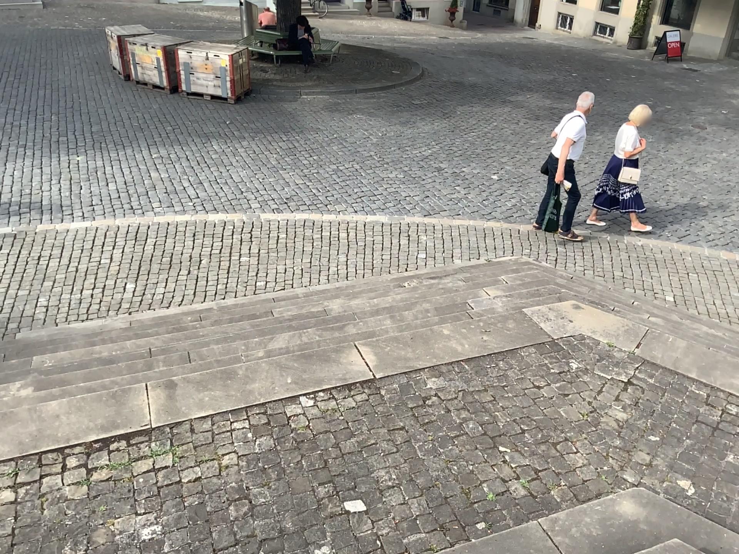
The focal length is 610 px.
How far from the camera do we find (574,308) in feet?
13.5

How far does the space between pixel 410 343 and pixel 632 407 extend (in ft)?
4.21

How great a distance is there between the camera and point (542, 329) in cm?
390

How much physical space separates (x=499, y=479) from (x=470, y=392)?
1.98 feet

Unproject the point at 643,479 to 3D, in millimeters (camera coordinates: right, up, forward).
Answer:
(1289, -927, 2814)

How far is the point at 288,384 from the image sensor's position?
3.35m

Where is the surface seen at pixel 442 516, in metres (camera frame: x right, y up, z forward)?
(0.33, -1.02, 2.60)

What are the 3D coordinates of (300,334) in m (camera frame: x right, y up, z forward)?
(-0.44, -0.40, 4.30)

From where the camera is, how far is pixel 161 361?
4.00m

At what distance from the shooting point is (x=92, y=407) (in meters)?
3.14

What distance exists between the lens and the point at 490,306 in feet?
14.6

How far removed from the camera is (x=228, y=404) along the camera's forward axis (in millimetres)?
3141

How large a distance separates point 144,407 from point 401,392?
1339 millimetres

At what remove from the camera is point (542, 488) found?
277 centimetres

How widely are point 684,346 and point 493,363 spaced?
4.00ft

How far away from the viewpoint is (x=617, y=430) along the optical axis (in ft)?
10.2
